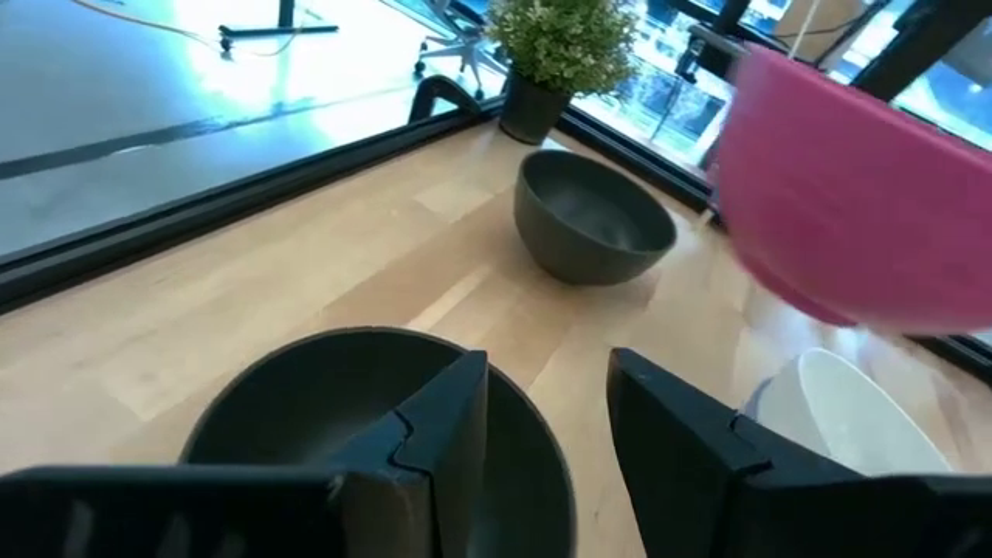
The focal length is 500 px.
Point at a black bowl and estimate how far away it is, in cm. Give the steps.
Pixel: (600, 250)
Edge pixels: (517, 192), (659, 258)
Size in the image = sqrt((659 - 517)**2 + (258 - 192)**2) = 157 px
Physical size ~ 12.7 cm
Depth = focal length * physical size / size in the image = 500 * 12.7 / 157 = 40.4 cm
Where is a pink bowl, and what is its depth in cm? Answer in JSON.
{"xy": [856, 191], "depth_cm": 15.2}
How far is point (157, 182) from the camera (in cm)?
160.5
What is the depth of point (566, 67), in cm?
55.1
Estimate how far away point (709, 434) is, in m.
0.067
